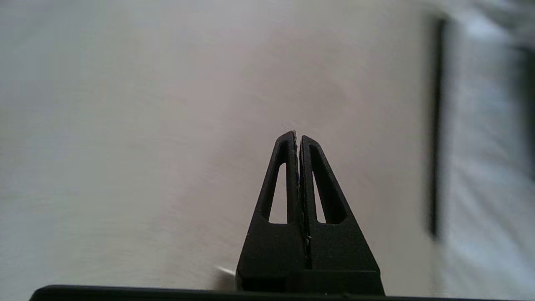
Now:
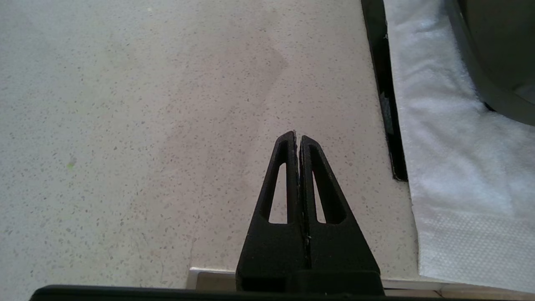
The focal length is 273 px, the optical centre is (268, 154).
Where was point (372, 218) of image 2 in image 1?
[400, 270]
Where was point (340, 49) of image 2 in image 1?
[403, 96]
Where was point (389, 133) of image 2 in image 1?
[434, 191]
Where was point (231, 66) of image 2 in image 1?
[296, 90]
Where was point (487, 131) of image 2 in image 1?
out of view
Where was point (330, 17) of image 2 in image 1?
[399, 62]
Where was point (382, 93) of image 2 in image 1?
[435, 149]
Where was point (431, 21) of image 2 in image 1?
[501, 89]
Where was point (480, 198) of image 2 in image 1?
[517, 281]
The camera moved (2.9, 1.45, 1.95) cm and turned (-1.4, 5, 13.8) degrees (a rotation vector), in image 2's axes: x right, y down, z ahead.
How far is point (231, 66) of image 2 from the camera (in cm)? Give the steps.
Match in image 1: (296, 90)
Lens distortion: small
With the camera's turn undone = (296, 90) rotated by (1.4, -5, -13.8) degrees = (256, 81)
Disparity in x = 256 - 231 = 25 px
Pixels from centre = 256 - 268 = -12 px
Depth = (focal length × move right - pixels from centre × move ahead) / disparity = (273 × 2.9 - (-12) × 1.95) / 25 = (791.7 - (-23.4)) / 25 = 815.1 / 25 = 32.6 cm
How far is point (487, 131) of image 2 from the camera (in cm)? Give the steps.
Match in image 1: out of view, so can't triangulate
Depth by eye ≈ 28.9 cm
